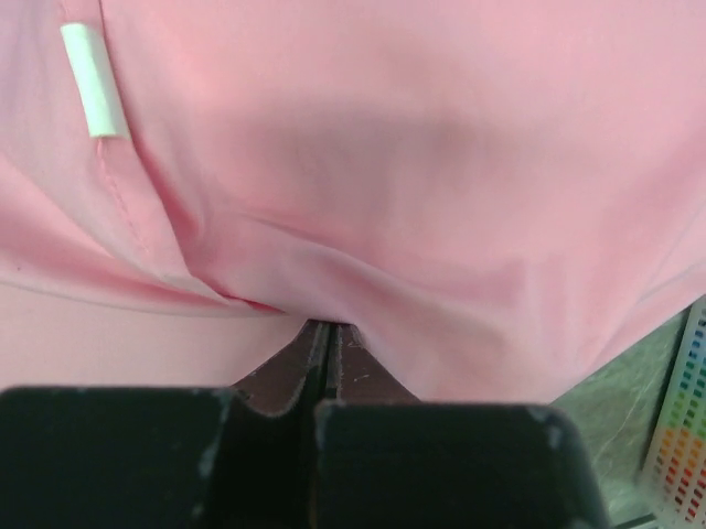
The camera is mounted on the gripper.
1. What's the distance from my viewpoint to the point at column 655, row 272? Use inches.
8.0
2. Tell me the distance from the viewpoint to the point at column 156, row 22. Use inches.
5.3
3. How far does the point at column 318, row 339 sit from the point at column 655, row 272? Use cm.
18.0
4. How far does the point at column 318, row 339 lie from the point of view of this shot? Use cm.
11.2
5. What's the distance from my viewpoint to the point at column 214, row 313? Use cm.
18.8
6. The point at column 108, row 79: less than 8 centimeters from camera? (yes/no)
no
